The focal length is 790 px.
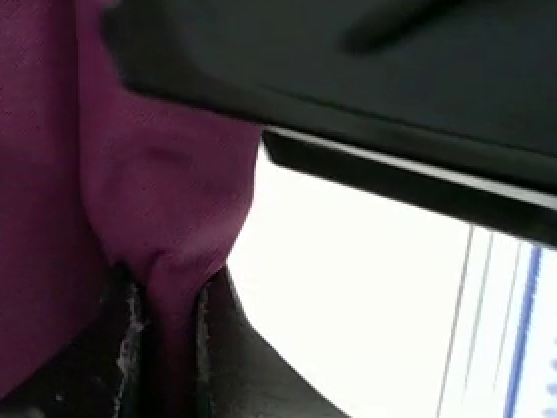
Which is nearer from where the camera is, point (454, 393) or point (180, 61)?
point (180, 61)

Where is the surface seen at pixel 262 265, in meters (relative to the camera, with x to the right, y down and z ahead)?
(-0.004, 0.013, 0.186)

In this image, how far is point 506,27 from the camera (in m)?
0.081

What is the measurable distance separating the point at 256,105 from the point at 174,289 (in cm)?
5.0

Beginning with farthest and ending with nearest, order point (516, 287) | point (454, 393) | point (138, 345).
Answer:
point (516, 287)
point (454, 393)
point (138, 345)

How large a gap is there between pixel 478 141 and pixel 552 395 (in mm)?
321

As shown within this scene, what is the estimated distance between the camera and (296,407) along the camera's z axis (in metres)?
0.085

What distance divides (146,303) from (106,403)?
4.2cm

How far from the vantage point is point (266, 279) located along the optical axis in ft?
0.618

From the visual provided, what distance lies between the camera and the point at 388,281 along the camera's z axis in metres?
0.239

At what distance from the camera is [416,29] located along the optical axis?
8.4cm

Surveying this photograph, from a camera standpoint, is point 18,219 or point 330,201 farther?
point 330,201

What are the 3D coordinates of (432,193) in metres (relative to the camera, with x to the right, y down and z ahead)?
(0.028, -0.003, 0.151)

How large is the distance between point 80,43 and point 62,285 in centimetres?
4.3

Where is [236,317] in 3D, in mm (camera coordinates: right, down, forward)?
(-6, 16, 116)

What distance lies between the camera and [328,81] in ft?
0.285

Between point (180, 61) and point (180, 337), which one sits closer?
point (180, 61)

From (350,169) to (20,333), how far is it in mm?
69

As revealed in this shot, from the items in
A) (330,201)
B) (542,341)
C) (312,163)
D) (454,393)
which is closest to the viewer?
(312,163)

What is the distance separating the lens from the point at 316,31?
0.088m

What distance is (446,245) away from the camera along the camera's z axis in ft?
0.875

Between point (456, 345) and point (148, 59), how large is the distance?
213 millimetres

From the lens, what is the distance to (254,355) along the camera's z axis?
3.97 inches
